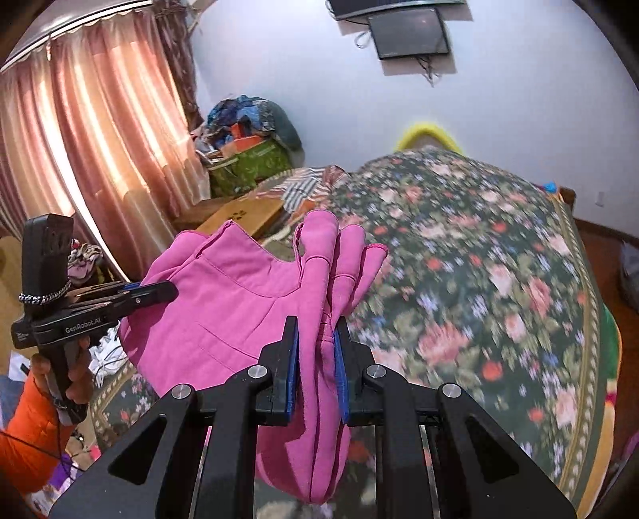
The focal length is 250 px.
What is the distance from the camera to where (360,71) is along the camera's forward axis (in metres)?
1.08

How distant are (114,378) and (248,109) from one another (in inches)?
63.60

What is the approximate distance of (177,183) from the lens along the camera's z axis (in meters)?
1.51

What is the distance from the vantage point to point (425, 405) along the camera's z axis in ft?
0.21

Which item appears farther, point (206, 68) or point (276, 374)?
point (206, 68)

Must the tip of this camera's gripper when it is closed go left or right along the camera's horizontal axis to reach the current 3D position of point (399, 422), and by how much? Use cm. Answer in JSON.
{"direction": "right", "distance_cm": 2.3}

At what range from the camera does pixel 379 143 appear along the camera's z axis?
1363mm

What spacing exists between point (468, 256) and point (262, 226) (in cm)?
63.4

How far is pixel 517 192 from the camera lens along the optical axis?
0.40 metres

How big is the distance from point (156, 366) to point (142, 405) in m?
0.23

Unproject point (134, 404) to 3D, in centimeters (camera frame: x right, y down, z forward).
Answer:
(-29.5, 23.1, 28.0)

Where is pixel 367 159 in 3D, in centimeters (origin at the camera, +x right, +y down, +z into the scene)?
(35.7, -68.5, 148.2)

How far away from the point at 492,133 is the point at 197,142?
2008 millimetres

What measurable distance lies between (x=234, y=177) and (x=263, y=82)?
0.75 meters

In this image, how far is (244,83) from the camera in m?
1.45

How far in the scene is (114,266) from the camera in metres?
1.26

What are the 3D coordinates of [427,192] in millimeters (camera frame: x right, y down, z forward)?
(267, -168, 510)

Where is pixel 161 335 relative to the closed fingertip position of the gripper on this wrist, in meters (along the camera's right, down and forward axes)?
(-0.131, 0.025, 0.049)

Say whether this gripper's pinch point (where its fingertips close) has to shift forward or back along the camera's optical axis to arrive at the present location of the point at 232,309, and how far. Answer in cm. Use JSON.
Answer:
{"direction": "forward", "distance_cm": 6.1}

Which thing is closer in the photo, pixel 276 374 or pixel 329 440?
pixel 276 374

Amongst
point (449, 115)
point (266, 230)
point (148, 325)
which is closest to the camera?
point (148, 325)

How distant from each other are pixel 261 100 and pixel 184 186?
2.666 feet

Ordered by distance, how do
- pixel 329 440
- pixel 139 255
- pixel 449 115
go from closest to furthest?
pixel 329 440 < pixel 449 115 < pixel 139 255

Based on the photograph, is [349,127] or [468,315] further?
[349,127]

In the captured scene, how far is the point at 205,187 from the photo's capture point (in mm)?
1642

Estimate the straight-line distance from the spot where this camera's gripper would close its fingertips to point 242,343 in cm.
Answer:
6.2

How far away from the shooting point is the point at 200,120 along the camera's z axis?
66.13 inches
